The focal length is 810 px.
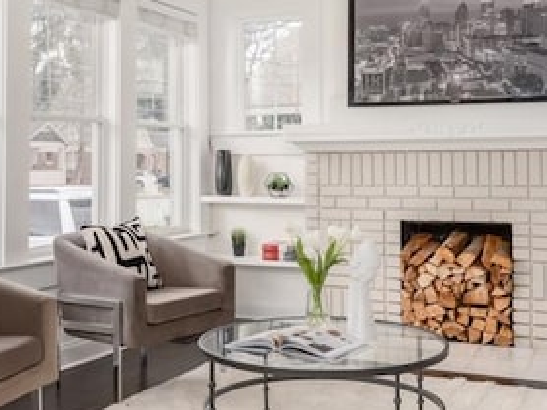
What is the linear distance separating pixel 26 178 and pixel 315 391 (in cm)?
181

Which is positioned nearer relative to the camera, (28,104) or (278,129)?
(28,104)

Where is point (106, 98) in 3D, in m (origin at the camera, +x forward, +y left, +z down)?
(4.89, 1.02, -0.65)

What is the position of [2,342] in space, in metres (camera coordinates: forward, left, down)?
(2.96, 0.99, 0.50)

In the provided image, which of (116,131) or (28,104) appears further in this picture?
(116,131)

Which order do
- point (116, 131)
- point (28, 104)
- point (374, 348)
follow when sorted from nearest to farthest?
point (374, 348), point (28, 104), point (116, 131)

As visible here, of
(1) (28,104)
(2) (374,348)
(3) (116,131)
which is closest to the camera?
(2) (374,348)

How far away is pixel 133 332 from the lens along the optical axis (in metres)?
3.78

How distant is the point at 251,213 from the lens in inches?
229

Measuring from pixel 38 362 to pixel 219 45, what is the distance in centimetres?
332

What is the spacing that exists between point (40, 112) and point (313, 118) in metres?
1.95

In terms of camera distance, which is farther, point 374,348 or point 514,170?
point 514,170

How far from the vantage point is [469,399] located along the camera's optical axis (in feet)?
12.0

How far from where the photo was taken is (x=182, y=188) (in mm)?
5759

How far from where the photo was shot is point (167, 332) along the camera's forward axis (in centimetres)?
395

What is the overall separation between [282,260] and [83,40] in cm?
201

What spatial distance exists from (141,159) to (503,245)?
7.68 feet

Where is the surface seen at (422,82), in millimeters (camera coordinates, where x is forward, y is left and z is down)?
(5031, -922, -759)

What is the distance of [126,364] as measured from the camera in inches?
172

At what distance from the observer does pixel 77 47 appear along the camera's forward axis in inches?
182

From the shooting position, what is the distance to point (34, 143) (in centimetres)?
437

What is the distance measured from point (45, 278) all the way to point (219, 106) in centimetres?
207

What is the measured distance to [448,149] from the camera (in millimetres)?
4984
